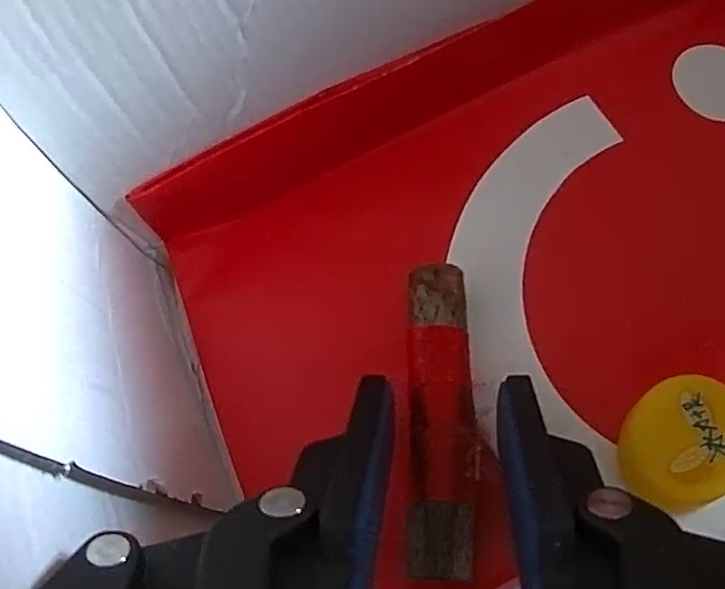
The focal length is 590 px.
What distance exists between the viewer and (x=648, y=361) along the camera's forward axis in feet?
0.396

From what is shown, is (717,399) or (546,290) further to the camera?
(546,290)

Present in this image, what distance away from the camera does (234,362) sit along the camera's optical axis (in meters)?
0.151

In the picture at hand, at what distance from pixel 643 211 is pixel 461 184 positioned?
0.160 ft

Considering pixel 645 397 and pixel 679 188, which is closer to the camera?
pixel 645 397

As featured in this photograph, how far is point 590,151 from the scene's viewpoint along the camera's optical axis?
0.146 metres

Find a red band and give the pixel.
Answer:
(439, 418)

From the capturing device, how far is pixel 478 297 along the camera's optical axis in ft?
0.454

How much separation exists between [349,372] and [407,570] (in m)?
0.050

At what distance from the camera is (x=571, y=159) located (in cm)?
14.7

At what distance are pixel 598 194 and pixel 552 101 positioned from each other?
0.113ft

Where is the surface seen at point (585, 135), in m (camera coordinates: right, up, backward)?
(0.061, 0.044, -0.148)

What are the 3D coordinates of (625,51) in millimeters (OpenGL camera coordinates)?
(80, 75, -157)

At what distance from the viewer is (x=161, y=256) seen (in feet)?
0.569

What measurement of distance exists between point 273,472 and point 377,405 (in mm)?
43

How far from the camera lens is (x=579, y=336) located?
0.419 feet

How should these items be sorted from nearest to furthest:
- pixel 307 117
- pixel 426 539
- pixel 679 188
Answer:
pixel 426 539
pixel 679 188
pixel 307 117

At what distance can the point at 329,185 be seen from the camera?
16.3cm
